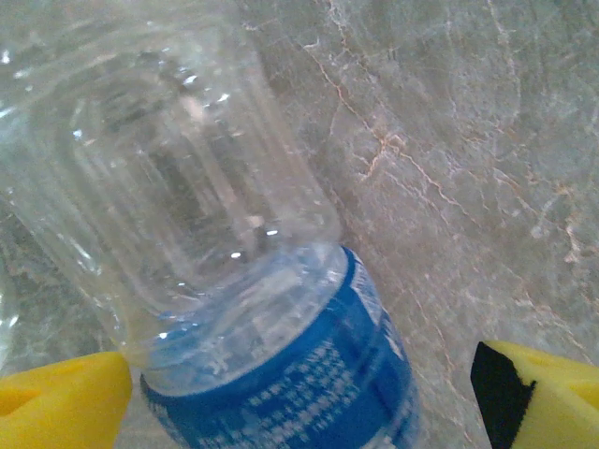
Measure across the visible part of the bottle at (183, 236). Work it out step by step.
Real size ≈ 8.5 cm
Opposite edges: (80, 289), (310, 173)
Size in pixels = sqrt((310 - 80)^2 + (289 - 173)^2) = 258 px
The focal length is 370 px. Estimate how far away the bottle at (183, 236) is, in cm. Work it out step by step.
Depth = focal length * real size / size in pixels = 370 * 8.5 / 258 = 12.2 cm
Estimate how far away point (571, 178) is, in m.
0.162
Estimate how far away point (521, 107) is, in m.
0.150
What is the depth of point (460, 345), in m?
0.160
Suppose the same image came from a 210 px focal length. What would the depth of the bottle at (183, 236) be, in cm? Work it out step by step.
Depth = focal length * real size / size in pixels = 210 * 8.5 / 258 = 6.9 cm
